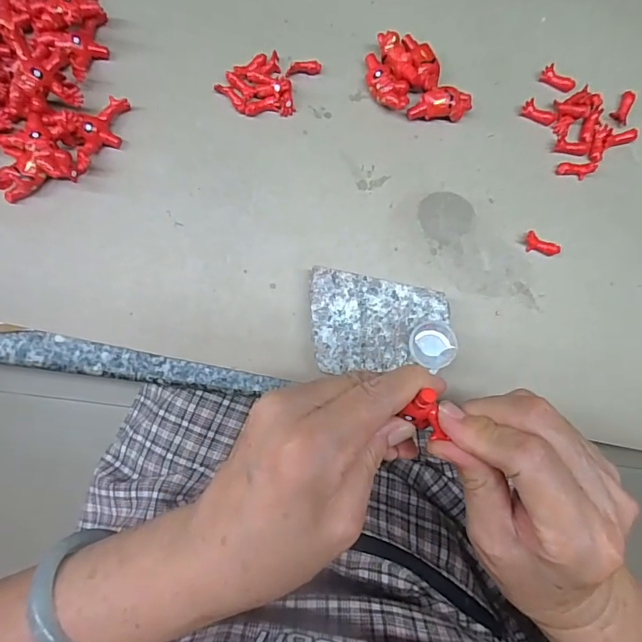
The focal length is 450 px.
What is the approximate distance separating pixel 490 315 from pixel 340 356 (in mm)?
100

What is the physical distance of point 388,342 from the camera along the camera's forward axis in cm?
25.9

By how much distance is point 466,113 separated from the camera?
29.0 centimetres

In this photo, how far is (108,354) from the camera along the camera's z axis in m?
0.28

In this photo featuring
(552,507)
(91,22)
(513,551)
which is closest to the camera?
(552,507)

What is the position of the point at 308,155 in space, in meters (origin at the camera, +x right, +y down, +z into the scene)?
(-0.008, -0.106, 0.287)

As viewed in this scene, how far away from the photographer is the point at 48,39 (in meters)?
0.28

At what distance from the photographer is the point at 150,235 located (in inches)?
10.77

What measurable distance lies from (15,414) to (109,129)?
1.17 meters

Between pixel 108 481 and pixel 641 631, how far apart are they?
1.167 ft

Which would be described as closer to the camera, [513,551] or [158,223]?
[513,551]

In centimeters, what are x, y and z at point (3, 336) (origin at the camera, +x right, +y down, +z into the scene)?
(-19.9, 1.0, 28.0)

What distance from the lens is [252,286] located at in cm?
27.8

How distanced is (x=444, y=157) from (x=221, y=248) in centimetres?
15.4

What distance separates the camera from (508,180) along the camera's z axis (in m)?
0.29

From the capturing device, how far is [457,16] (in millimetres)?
298

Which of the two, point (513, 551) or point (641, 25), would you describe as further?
point (641, 25)

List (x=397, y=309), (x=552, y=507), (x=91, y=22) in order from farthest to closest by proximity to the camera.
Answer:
1. (x=91, y=22)
2. (x=397, y=309)
3. (x=552, y=507)

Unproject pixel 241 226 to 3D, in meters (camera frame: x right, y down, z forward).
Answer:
(-0.049, -0.059, 0.279)

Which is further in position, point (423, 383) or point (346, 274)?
point (346, 274)

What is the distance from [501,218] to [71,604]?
1.005ft

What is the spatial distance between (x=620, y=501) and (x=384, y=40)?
11.06 inches

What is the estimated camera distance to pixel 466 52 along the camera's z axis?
11.63 inches
